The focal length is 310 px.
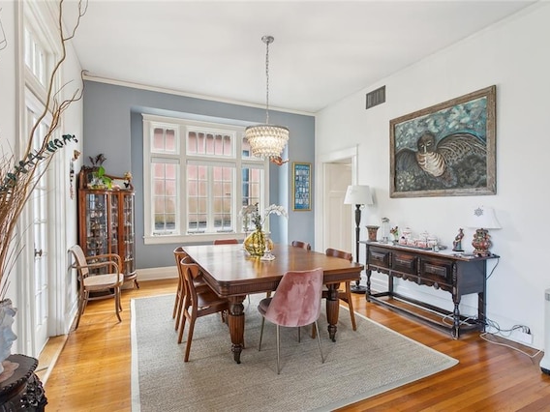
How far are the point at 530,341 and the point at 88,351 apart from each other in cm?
402

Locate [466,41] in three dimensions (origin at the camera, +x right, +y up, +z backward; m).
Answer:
(2.11, 1.82, -3.36)

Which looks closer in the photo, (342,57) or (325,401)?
(325,401)

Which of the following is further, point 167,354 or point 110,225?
point 110,225

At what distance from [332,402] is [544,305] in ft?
6.55

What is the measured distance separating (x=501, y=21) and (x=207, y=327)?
431cm

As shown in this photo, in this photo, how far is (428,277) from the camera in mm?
3282

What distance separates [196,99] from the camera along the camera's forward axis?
207 inches

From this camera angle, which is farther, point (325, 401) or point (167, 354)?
point (167, 354)

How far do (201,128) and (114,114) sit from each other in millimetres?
1503

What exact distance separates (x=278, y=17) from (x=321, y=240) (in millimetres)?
4065

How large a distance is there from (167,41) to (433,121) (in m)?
3.27

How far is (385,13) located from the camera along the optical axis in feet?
9.61

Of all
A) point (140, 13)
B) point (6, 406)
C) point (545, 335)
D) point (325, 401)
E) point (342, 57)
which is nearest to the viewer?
point (6, 406)

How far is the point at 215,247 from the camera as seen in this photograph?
12.9 ft

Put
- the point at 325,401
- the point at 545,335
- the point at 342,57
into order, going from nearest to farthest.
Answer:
the point at 325,401 → the point at 545,335 → the point at 342,57

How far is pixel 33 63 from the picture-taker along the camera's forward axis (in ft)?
8.66

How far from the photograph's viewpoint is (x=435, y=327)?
322 cm

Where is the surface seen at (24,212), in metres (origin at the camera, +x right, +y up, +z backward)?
(-1.72, -0.04, -2.17)

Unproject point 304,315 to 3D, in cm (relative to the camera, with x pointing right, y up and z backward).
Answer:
(23, -86, -242)

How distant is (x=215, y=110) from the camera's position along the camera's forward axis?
17.8 ft

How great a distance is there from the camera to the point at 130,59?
401 centimetres

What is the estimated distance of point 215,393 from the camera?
2.15 metres
